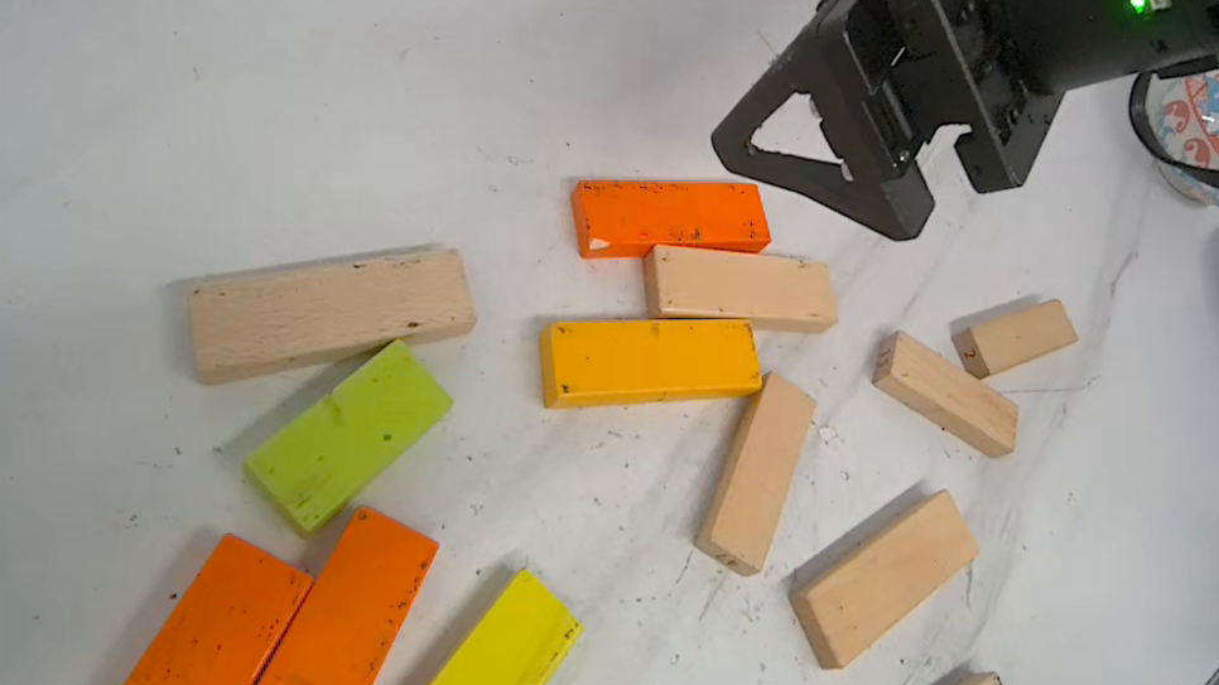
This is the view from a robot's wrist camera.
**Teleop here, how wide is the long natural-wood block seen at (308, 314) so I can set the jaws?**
3.2 cm

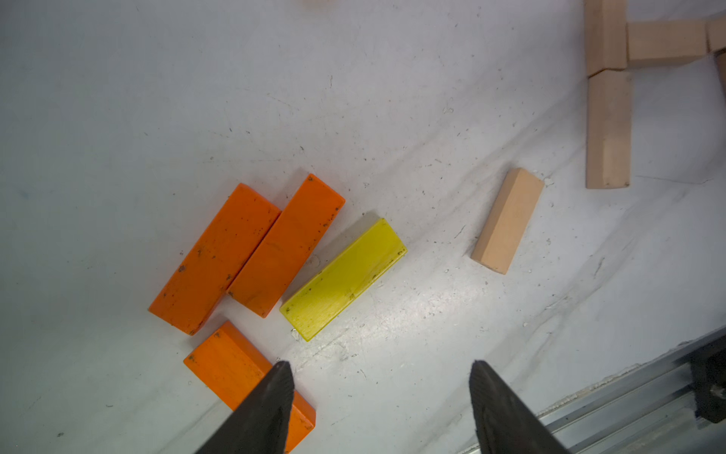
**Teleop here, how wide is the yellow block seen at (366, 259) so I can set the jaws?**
2.9 cm

